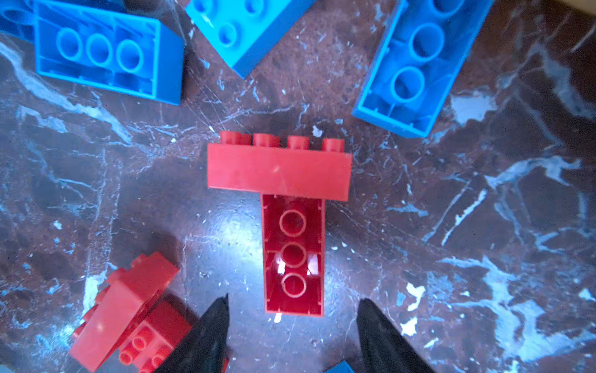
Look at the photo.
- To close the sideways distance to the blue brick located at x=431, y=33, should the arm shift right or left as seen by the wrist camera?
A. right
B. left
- A
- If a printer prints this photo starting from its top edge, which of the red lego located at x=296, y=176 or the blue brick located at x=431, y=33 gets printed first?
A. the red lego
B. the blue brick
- B
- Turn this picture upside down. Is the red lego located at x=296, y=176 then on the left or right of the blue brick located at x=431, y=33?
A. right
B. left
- A
